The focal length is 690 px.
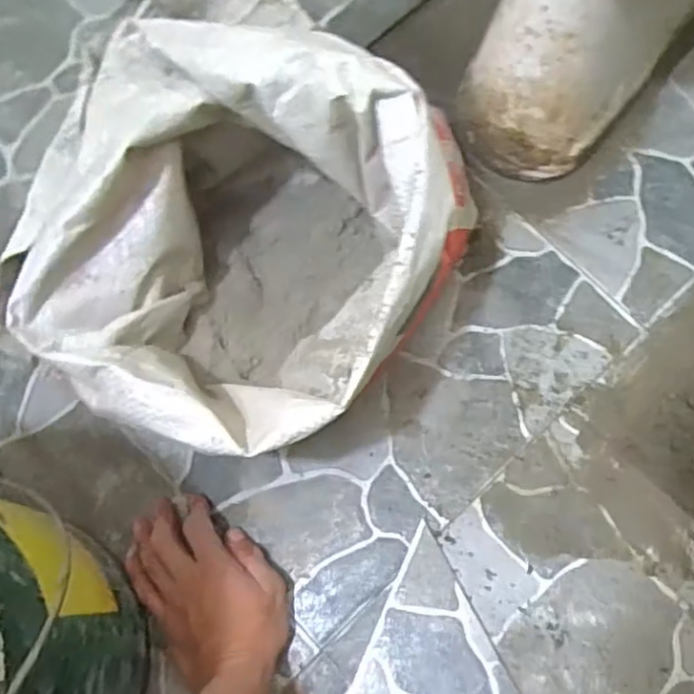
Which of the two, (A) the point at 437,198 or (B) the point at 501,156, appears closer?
(A) the point at 437,198

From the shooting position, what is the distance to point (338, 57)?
47.5cm

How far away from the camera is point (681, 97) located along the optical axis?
662mm

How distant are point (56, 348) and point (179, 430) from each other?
9.7 cm

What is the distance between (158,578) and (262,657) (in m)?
0.107

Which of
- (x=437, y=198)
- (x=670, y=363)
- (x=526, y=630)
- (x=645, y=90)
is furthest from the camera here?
(x=645, y=90)

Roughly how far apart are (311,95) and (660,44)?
0.370m

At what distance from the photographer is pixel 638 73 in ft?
2.081

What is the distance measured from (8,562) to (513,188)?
1.649 feet

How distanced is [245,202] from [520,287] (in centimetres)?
28.5

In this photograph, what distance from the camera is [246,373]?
57.8cm

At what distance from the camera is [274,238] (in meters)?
0.647

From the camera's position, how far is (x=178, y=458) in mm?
606

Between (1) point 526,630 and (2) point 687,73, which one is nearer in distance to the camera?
(1) point 526,630

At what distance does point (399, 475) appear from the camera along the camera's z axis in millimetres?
580

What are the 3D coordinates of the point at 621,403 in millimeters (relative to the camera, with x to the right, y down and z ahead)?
(241, 49, 576)

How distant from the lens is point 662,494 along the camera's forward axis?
21.36 inches

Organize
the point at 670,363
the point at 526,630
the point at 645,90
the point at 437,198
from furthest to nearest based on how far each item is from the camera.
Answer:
the point at 645,90, the point at 670,363, the point at 526,630, the point at 437,198

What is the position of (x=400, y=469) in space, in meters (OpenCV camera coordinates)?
(0.047, 0.106, 0.581)

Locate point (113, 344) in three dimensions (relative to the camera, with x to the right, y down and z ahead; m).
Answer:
(-0.161, 0.000, 0.504)

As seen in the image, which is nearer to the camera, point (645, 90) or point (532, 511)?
point (532, 511)

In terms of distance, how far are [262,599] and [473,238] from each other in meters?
0.365

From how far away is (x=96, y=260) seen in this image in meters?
0.515
